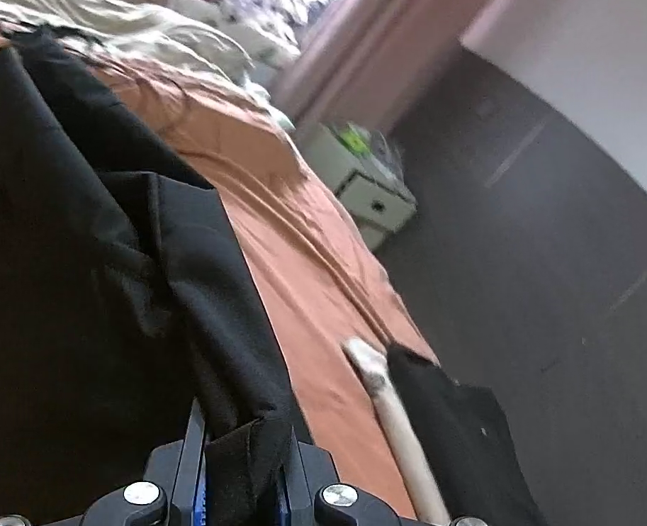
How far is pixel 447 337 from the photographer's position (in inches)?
67.94

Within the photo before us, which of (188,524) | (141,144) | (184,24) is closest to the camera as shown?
(188,524)

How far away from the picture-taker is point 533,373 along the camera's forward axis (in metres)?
1.450

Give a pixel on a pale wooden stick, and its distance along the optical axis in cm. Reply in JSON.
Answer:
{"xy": [404, 442], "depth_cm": 57.5}

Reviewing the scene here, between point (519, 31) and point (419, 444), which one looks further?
point (519, 31)

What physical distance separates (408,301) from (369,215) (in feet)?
1.334

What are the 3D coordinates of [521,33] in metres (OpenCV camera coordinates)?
(0.976, -1.064, 1.702)

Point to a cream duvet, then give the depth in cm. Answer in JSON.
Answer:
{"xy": [120, 17], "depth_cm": 99.5}

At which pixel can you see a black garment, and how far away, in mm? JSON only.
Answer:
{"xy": [64, 265], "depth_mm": 119}

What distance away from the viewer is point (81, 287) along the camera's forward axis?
0.117 m

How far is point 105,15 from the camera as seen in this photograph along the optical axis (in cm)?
95.6

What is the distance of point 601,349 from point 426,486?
1.142 meters

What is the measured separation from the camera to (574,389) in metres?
1.332

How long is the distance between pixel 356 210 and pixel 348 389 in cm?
125.3

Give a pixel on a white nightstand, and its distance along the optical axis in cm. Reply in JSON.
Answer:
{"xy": [368, 187], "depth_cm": 173.8}

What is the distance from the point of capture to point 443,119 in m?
1.931

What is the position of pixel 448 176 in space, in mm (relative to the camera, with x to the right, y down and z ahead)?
(562, -384, 1871)

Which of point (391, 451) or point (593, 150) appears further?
point (593, 150)

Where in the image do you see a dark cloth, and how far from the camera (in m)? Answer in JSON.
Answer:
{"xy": [460, 442], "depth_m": 0.553}

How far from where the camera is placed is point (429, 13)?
1663mm

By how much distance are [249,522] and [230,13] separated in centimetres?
178.7

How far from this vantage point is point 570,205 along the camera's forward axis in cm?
147.5
